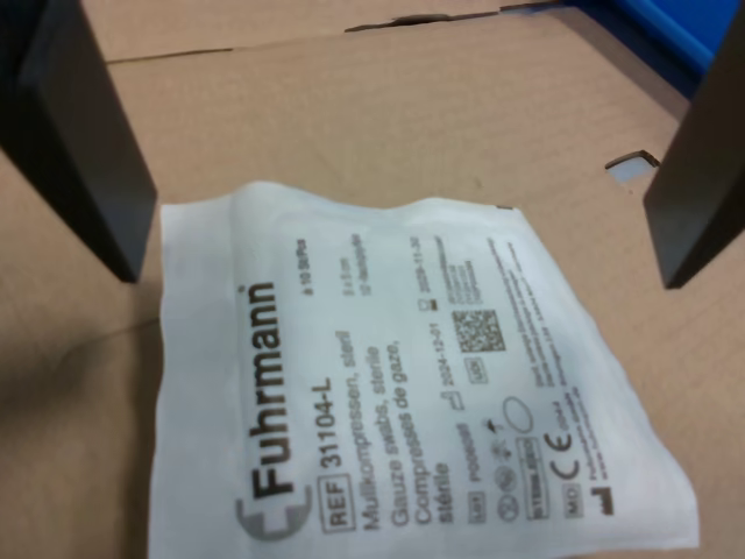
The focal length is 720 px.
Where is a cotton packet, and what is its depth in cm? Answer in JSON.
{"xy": [408, 384], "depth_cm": 11.2}
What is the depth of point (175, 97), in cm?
18.0
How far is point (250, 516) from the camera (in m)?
0.097
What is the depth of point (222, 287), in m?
0.120
